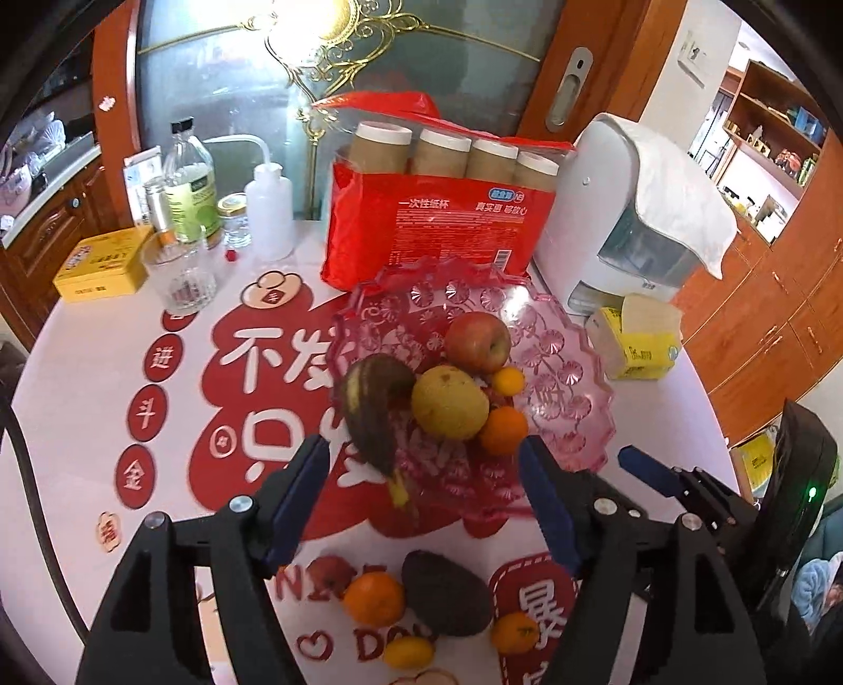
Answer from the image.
Q1. If a scanner read this picture from top to bottom, which of the dark avocado or the red apple would get scanned first?
A1. The red apple

Q2. Does the white dispenser fall short of being as far from the camera as the dark avocado?
A2. No

Q3. Which of the dark avocado or the white dispenser has the larger y coordinate if y increases downward in the image?
A3. The dark avocado

Q4. If a second camera were placed far out along the first camera's view direction, facing back at it, which object would it see as more distant, the red apple or the dark avocado?
A4. The dark avocado

Q5. If the white dispenser and the dark overripe banana are sorted by x with reverse=False, which ends up last, the dark overripe banana or the white dispenser?
A5. The white dispenser

Q6. If an ultrasonic sensor beside the lens pinged both, which echo would return last: the white dispenser or the dark overripe banana?
A6. The white dispenser

